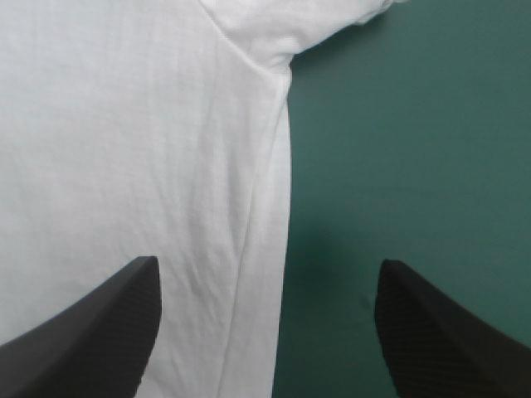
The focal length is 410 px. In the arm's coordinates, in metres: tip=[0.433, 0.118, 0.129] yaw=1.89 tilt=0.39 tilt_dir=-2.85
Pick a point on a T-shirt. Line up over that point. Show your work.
T-shirt: at (144, 126)
Going straight down, the gripper lands at: (266, 261)
Error right in the picture ≈ -0.049 m
Error up in the picture ≈ 0.054 m
Picture right, in the arm's axes = (cos(yaw), sin(yaw)) = (cos(1.89), sin(1.89)) = (-0.314, 0.949)
Picture up, in the arm's axes = (-sin(yaw), cos(yaw)) = (-0.949, -0.314)
Move = error right · picture right + error up · picture up = -0.049 · (-0.314, 0.949) + 0.054 · (-0.949, -0.314) = (-0.036, -0.063) m
Goal = tip + move = (0.433, 0.118) + (-0.036, -0.063) = (0.397, 0.055) m
Length of the move = √((-0.036)² + (-0.063)²) = 0.073 m
Lined up before the move (within 0.02 m)? 0.073 ≥ 0.02, so no
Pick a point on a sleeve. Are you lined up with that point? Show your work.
Sleeve: at (271, 31)
Going straight down, the gripper lands at: (266, 261)
Error right in the picture ≈ 0.001 m
Error up in the picture ≈ 0.095 m
Picture right, in the arm's axes = (cos(yaw), sin(yaw)) = (cos(1.89), sin(1.89)) = (-0.314, 0.949)
Picture up, in the arm's axes = (-sin(yaw), cos(yaw)) = (-0.949, -0.314)
Move = error right · picture right + error up · picture up = 0.001 · (-0.314, 0.949) + 0.095 · (-0.949, -0.314) = (-0.090, -0.029) m
Goal = tip + move = (0.433, 0.118) + (-0.090, -0.029) = (0.343, 0.089) m
Length of the move = √((-0.090)² + (-0.029)²) = 0.095 m
Lined up (within 0.02 m)? 0.095 ≥ 0.02, so no
